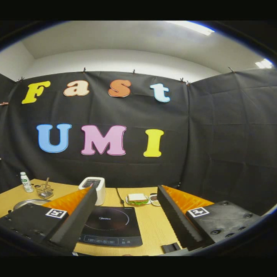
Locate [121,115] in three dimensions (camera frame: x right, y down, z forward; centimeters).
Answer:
(-13.6, -21.8, 93.3)

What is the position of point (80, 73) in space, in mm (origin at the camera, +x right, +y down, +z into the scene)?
(-520, -723, 809)

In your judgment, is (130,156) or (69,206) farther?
(130,156)

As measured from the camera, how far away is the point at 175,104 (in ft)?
3.461

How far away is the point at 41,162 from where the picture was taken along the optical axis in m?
0.756

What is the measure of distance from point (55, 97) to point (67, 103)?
0.151 m

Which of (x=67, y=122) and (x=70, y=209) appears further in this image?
(x=67, y=122)

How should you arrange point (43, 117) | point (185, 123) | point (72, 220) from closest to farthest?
point (72, 220), point (43, 117), point (185, 123)

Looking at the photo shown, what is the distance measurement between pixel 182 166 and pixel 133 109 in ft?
2.569

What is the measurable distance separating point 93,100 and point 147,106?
0.460 meters

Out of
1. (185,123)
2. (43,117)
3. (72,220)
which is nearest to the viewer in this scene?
(72,220)

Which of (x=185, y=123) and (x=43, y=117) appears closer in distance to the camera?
(x=43, y=117)

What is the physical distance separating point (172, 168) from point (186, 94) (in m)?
0.877

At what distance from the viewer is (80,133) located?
858mm

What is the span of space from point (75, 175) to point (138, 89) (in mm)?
1024

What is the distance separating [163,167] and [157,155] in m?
0.142

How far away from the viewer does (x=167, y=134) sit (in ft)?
3.412

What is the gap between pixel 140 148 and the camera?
3.227ft

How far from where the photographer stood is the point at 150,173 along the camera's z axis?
1017mm

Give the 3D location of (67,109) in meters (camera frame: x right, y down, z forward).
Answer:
(-0.590, -0.290, 0.825)

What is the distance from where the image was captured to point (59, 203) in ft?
0.236

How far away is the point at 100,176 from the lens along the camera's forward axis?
90.3 cm

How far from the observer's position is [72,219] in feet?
0.177
